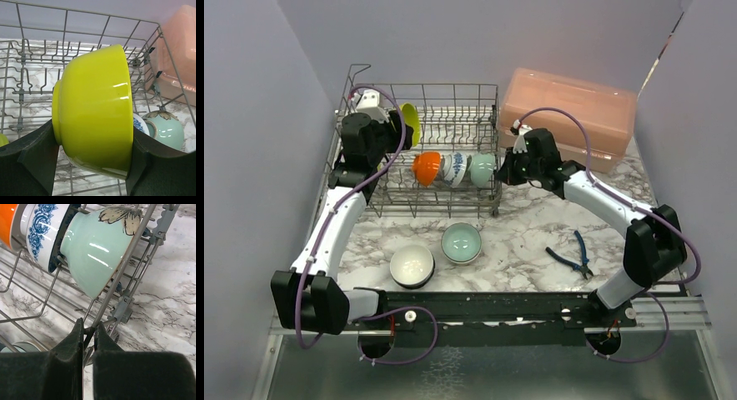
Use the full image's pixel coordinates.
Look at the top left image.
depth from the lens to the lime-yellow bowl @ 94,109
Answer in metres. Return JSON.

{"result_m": 0.092}

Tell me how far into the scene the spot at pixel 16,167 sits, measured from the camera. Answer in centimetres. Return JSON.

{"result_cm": 6.5}

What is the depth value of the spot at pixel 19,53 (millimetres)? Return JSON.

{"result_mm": 476}

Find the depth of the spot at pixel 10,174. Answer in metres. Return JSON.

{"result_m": 0.061}

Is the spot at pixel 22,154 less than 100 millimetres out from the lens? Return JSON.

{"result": true}

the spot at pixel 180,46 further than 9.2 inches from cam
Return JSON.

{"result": true}

